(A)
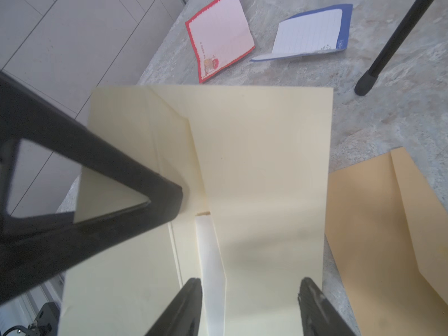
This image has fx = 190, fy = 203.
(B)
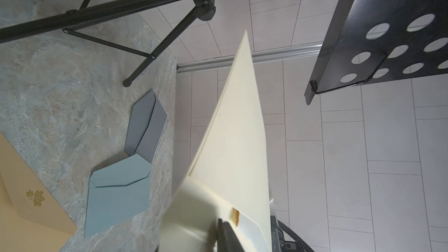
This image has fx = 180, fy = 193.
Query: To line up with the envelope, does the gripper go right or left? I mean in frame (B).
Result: left
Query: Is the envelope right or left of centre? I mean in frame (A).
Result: right
